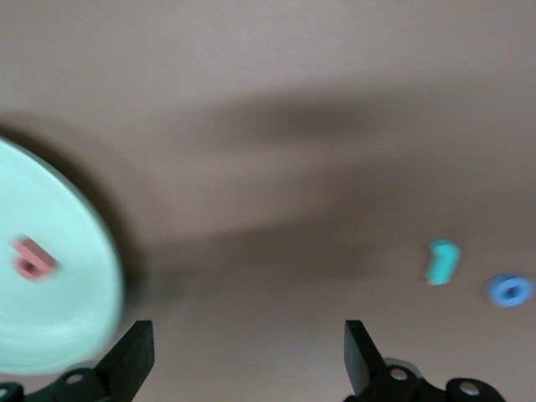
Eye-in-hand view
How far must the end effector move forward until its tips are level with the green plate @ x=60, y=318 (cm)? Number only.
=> 9
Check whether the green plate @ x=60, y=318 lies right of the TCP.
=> No.
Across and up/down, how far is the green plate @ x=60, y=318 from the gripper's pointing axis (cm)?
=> 16 left, 4 down
